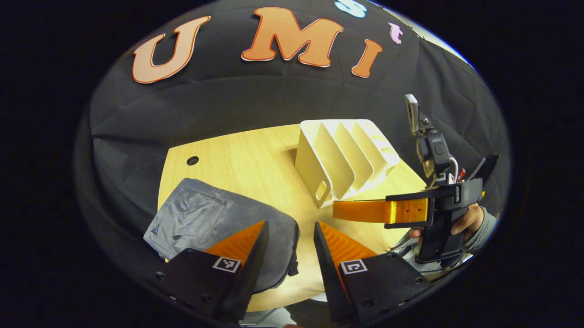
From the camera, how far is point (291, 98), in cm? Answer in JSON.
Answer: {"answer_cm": 59.7}
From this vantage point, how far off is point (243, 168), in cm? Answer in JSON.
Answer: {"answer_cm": 51.7}
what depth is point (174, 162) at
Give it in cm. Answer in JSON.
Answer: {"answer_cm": 53.2}
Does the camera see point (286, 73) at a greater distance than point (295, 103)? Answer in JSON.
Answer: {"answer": false}
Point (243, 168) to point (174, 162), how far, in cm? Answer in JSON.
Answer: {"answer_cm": 38.5}
